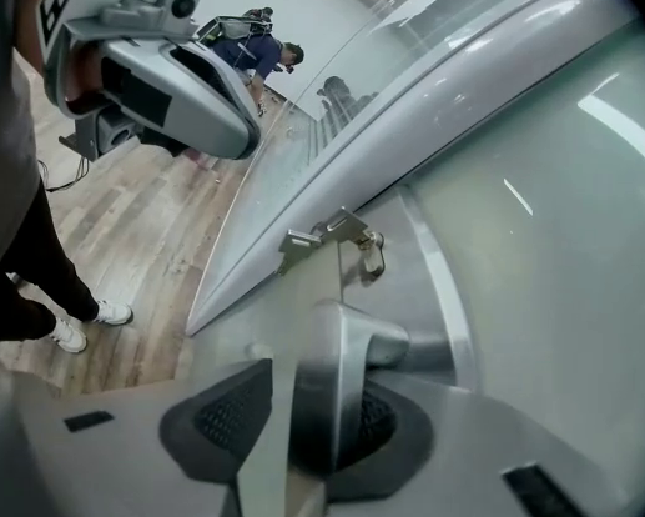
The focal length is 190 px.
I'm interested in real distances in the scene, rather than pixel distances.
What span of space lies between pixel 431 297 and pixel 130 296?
3.239 feet

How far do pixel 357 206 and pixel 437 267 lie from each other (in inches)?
3.86

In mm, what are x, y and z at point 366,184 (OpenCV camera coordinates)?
(40, -67, 166)

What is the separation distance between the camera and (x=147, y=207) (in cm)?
70.0

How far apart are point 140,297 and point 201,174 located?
2.726ft

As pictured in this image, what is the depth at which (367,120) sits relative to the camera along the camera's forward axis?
0.500 feet

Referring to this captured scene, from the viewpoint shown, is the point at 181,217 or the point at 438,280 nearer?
the point at 438,280

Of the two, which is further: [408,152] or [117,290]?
[117,290]

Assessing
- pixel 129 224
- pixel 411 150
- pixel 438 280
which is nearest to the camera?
pixel 438 280

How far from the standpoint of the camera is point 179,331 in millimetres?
659

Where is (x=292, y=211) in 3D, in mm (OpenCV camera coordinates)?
(-33, -54, 210)

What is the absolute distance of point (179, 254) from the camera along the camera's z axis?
768 millimetres

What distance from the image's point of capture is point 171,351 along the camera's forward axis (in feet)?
1.985

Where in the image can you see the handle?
(332, 379)

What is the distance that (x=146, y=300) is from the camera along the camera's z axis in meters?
0.595

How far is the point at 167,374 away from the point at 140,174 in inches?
41.12

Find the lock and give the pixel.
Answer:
[364,245]

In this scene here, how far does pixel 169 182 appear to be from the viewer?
2.696ft

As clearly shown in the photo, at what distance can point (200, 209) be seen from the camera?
36.49 inches
